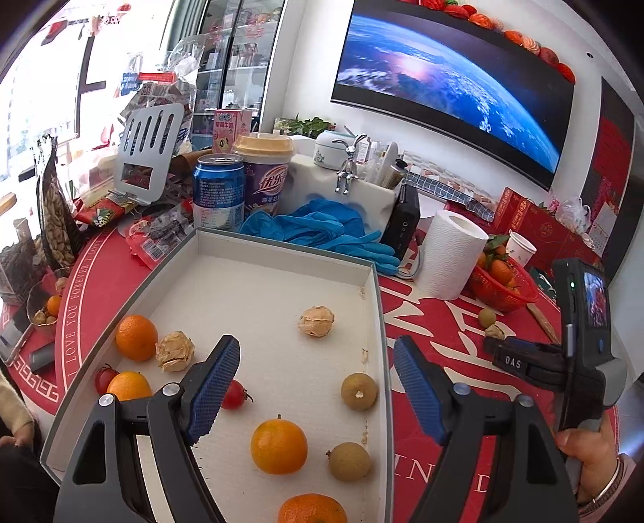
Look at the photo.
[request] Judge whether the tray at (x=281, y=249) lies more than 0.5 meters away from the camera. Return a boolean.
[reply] false
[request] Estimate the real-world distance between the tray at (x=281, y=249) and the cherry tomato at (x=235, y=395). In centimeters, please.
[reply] 16
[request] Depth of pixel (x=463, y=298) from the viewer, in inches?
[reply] 12
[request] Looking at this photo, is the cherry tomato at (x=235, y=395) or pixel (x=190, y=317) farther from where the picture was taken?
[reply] pixel (x=190, y=317)
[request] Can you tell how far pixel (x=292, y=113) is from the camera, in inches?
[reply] 70
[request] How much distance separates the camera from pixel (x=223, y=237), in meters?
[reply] 0.26
